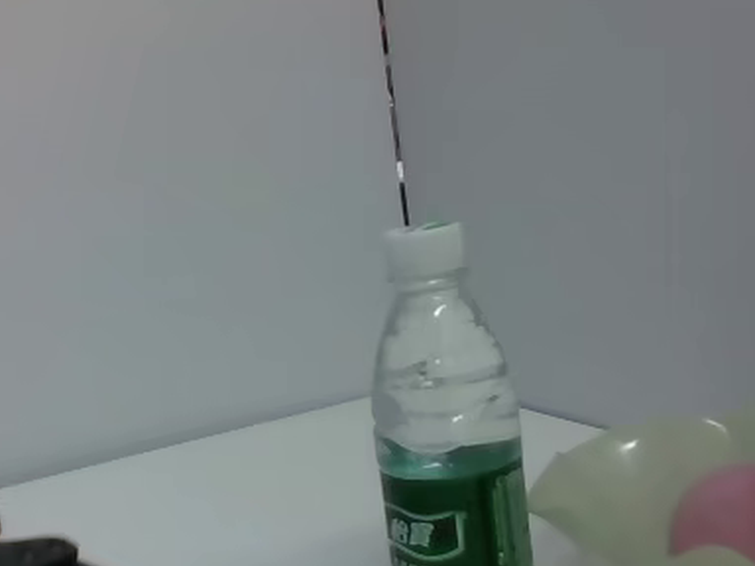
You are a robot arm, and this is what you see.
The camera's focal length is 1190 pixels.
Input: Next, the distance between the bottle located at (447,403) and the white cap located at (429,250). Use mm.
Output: 60 mm
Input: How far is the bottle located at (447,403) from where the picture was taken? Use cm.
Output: 46.5 cm
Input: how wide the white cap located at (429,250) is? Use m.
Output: 0.020 m
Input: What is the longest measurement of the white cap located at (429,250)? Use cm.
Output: 3.0 cm
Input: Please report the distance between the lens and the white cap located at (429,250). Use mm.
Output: 459 mm
